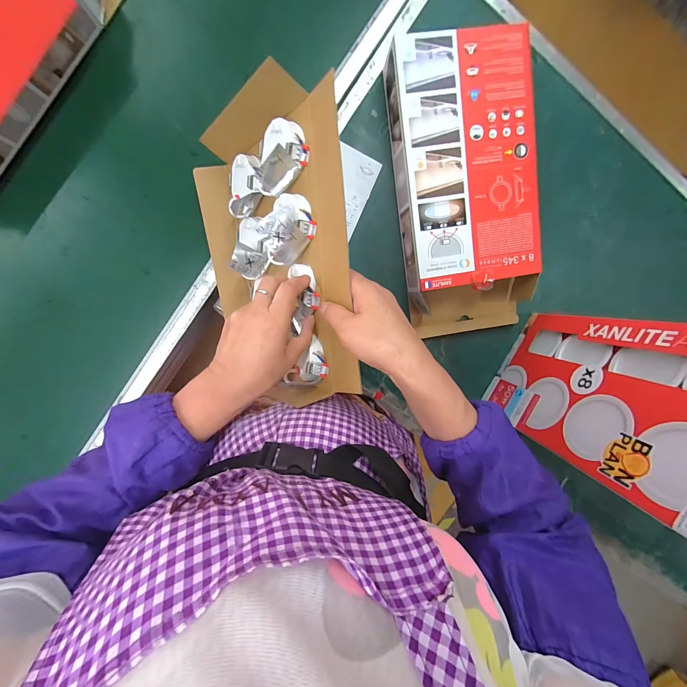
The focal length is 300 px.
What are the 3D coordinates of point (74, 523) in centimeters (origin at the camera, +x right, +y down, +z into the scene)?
(-20.7, 13.8, 23.1)

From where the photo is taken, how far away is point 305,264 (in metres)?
0.351

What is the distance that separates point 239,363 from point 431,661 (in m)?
0.233

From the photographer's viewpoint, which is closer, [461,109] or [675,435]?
[675,435]

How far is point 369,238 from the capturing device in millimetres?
462

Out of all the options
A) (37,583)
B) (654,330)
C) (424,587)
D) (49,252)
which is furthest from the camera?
(49,252)

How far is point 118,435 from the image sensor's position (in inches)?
9.90

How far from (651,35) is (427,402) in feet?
7.093

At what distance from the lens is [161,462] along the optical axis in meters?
0.259

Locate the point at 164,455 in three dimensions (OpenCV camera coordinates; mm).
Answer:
(-154, 97, 260)

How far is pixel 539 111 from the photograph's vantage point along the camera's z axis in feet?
1.561

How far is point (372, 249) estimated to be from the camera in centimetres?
46.4

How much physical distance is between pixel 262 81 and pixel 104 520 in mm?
428

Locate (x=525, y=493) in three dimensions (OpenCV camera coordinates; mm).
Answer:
(152, 125, 251)

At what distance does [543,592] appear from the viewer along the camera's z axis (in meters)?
0.210

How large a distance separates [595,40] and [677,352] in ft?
6.637

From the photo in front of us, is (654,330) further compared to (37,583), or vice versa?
(654,330)

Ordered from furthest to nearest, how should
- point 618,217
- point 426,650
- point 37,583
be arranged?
1. point 618,217
2. point 37,583
3. point 426,650

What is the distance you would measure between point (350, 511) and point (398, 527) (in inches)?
1.44

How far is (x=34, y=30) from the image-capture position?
34.0cm

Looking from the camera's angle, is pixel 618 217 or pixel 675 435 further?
pixel 618 217

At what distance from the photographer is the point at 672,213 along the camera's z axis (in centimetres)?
53.2

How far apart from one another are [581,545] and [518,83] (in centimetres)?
53.4
